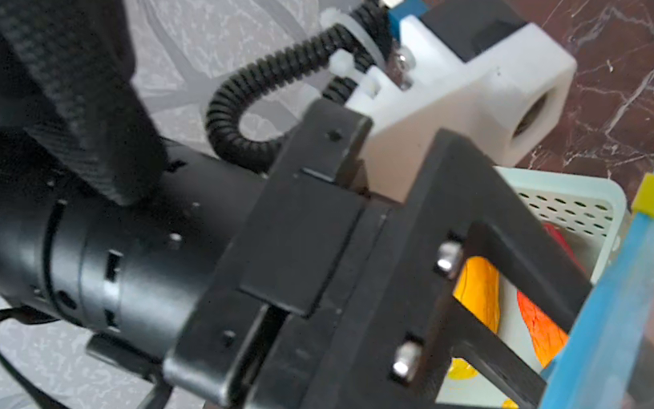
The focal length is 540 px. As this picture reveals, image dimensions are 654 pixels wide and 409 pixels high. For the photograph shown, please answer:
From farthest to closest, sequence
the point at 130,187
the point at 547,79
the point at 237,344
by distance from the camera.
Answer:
the point at 547,79 → the point at 130,187 → the point at 237,344

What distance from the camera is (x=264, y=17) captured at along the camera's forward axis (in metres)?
0.77

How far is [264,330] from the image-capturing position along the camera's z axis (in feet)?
0.34

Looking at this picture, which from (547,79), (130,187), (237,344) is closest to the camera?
(237,344)

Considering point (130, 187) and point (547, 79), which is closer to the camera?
point (130, 187)

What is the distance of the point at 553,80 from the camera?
0.16 m

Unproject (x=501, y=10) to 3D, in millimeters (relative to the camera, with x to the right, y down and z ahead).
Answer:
(56, -56, 174)

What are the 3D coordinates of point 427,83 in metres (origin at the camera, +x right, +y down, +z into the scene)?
(0.033, -0.034, 0.174)

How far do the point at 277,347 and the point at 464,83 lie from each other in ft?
0.32

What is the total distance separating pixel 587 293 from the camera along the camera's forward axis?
10.7cm

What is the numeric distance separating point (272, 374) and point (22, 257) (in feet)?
0.26

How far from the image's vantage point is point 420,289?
102 millimetres

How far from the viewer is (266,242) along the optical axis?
0.11m

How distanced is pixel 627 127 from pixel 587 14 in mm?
122

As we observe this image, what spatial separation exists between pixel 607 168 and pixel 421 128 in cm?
29.1

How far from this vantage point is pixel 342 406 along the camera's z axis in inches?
3.61

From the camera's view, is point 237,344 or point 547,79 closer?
point 237,344

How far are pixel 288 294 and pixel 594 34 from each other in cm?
44.1

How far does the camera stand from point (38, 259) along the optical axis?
5.77 inches

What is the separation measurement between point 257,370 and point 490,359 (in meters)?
0.10

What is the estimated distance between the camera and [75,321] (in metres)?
0.15

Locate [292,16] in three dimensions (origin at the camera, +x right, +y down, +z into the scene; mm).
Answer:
(-33, -220, 783)
